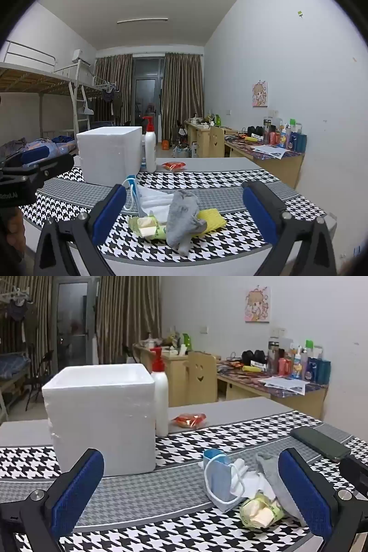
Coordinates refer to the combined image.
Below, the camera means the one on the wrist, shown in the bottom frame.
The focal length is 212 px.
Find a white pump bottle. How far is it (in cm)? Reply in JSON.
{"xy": [160, 399], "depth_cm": 44.6}
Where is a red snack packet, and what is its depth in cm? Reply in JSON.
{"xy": [189, 419], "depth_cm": 52.2}
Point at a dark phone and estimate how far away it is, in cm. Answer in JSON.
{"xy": [319, 442], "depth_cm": 41.9}
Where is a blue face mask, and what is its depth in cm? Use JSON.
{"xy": [219, 478], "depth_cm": 23.8}
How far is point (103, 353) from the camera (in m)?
3.528
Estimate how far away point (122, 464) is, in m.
0.318
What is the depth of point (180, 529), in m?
0.226
